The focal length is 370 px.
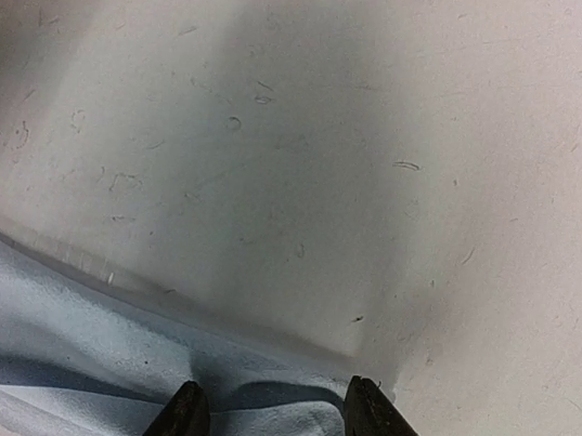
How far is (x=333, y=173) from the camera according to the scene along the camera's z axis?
0.316 feet

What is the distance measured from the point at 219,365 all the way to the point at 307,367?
0.02 m

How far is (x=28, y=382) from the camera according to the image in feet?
0.30

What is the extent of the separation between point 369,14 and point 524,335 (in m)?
0.11

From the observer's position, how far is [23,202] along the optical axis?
0.09m

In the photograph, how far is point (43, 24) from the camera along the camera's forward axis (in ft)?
0.29

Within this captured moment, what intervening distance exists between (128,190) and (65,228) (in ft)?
0.07

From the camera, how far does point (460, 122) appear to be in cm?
9.8

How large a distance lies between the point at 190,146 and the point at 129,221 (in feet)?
0.09

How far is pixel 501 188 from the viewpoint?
0.328 ft

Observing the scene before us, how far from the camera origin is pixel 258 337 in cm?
9.7

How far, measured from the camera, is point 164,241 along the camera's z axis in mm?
94

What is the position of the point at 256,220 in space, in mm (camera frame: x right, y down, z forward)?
(-9, 1, 96)

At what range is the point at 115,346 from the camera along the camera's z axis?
0.09 m

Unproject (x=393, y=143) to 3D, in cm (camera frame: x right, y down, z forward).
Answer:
(2.8, -2.0, 9.7)

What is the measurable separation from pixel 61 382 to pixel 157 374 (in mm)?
34

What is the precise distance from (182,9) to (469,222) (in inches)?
4.04

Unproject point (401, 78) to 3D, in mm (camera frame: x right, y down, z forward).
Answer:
(31, -39, 97)
